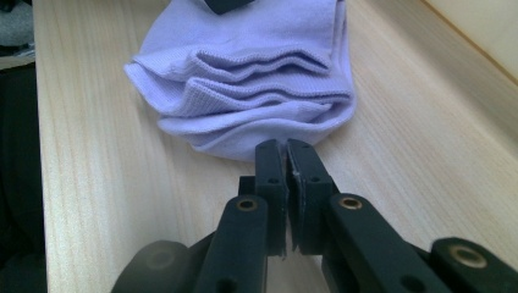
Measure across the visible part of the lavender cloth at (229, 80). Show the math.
Physical size ≈ 8.5 cm
Endpoints: (132, 80), (351, 80)
Size in the image = 351 - 132 = 219 px
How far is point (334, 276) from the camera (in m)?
0.06
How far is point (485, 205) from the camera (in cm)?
10.2
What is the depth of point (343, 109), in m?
0.10
